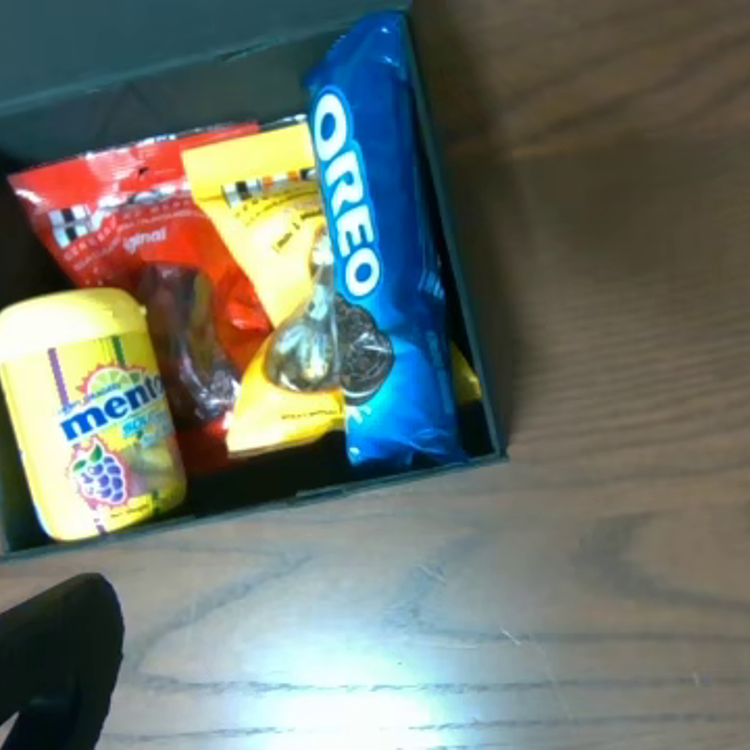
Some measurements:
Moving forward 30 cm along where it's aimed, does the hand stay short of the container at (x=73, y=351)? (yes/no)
No
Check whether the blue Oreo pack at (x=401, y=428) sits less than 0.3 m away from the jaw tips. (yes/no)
Yes
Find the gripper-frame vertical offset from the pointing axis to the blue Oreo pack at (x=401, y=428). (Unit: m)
0.046 m down.
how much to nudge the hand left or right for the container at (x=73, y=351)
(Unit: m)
0.135 m left.
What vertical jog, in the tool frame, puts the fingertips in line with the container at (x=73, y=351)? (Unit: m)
0.024 m down.
